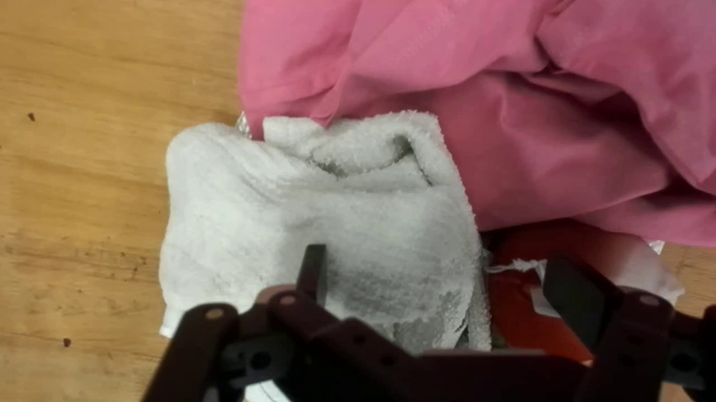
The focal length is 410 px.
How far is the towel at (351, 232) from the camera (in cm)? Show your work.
Physical span ≈ 14.2 cm
Edge pixels: (165, 237), (476, 230)
Span in pixels = sqrt((476 - 165)^2 + (237 - 230)^2) = 311 px
Depth = focal length * physical span / span in pixels = 410 * 14.2 / 311 = 18.7 cm
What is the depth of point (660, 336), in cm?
9.2
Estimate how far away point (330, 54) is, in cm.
21.0
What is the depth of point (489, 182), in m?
0.192
